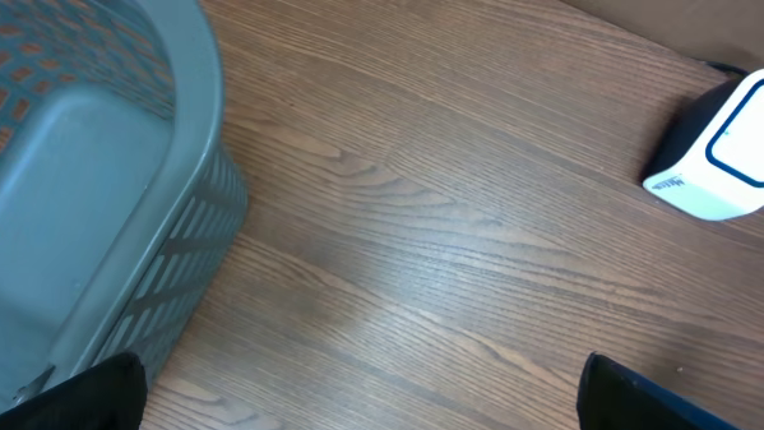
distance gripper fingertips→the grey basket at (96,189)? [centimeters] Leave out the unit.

44.2

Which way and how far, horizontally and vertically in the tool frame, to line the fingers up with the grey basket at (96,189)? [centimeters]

27.7 left, 7.8 down

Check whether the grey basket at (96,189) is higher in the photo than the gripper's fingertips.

yes

